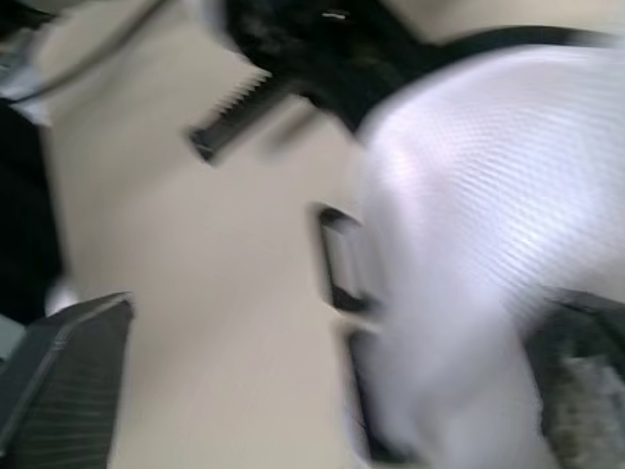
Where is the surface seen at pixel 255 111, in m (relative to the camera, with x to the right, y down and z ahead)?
(-0.019, -0.041, 0.183)

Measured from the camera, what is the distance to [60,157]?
305 mm

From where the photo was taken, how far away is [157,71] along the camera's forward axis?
28.7cm

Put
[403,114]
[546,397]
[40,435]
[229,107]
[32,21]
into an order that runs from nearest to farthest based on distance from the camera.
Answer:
[40,435]
[546,397]
[403,114]
[229,107]
[32,21]

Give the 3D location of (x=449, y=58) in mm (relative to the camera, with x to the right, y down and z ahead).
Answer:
(36, -46, 148)

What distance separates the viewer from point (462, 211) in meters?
0.11

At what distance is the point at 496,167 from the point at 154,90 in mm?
222

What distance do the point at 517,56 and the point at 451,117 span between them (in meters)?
0.02

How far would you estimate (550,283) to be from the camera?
9.7 centimetres

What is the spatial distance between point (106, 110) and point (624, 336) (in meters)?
0.28

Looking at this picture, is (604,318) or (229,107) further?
(229,107)

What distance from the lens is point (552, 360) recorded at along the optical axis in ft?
0.29

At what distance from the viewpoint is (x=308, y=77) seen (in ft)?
0.55

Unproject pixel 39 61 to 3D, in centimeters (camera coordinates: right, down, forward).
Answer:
(-18.2, -11.5, 35.5)

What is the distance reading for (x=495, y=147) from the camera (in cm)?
10.7

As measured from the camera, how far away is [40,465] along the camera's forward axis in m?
0.06

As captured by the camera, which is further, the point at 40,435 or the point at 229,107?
the point at 229,107

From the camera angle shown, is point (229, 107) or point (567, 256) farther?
point (229, 107)

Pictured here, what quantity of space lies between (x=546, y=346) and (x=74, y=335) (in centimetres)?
7.4

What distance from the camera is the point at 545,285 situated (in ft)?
0.32

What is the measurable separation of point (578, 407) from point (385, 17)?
119mm

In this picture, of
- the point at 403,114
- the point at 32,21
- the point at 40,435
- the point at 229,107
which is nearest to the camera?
the point at 40,435

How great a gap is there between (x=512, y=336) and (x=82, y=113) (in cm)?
28.4
